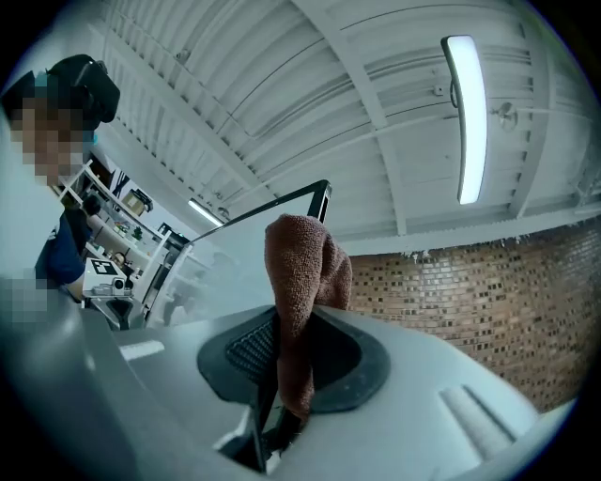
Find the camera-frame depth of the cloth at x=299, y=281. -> It's roughly 9.4cm from the lens.
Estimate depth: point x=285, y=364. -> Looks like 8.5cm.
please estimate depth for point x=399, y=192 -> Somewhere near 119.9cm.
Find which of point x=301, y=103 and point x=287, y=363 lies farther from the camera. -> point x=301, y=103
